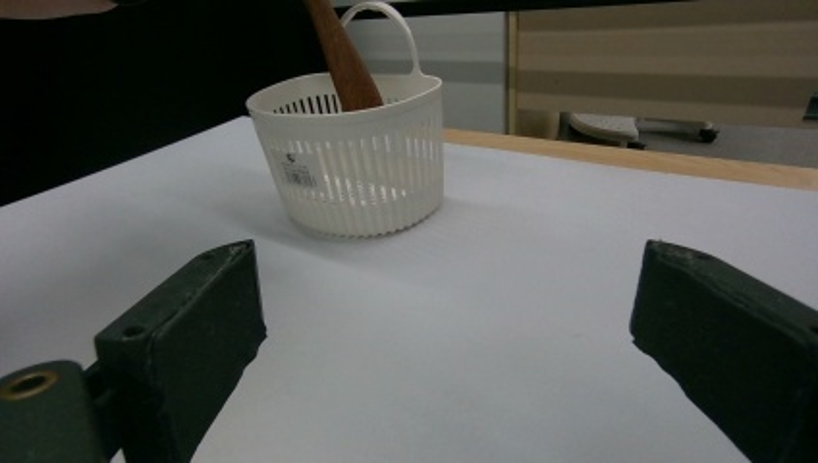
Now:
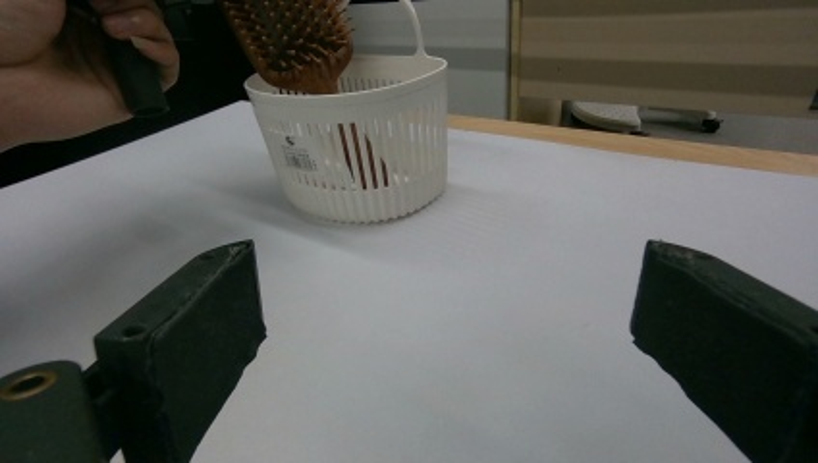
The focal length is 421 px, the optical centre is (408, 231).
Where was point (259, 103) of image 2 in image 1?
[260, 121]
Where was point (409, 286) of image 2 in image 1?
[407, 299]
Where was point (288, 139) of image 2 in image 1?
[289, 157]
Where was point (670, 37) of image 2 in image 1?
[664, 50]
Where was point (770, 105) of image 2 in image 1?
[765, 115]
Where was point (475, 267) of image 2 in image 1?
[471, 279]
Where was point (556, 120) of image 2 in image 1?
[554, 133]
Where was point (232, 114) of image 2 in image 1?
[232, 131]
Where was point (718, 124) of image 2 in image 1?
[715, 134]
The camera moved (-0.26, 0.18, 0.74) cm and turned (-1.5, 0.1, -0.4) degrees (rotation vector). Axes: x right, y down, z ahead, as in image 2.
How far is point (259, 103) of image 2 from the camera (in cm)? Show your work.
In image 1: (260, 121)
Lens distortion: small
Corrected for the turn = (260, 121) rotated by (1.5, -0.1, 0.4) degrees = (259, 108)
Parallax in y = 108 - 103 = 5 px, too small to triangulate
Depth by eye ≈ 29.3 cm
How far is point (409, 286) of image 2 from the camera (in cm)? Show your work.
In image 1: (407, 299)
Lens distortion: small
Corrected for the turn = (407, 299) rotated by (1.5, -0.1, 0.4) degrees = (406, 288)
Parallax in x = 406 - 409 = -3 px, too small to triangulate
Depth by eye ≈ 25.8 cm
